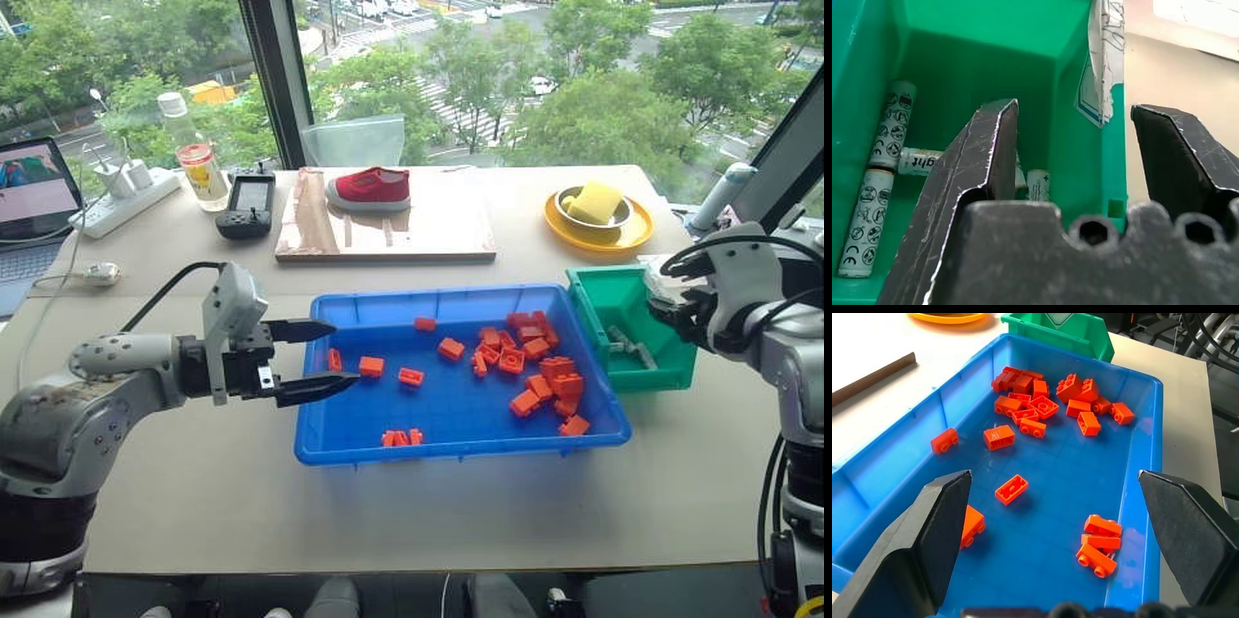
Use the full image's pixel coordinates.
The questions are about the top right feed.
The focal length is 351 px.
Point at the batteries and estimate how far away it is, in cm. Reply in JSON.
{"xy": [880, 190], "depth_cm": 15.7}
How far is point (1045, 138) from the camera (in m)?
0.201
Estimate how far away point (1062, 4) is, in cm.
17.6
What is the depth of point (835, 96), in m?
0.114
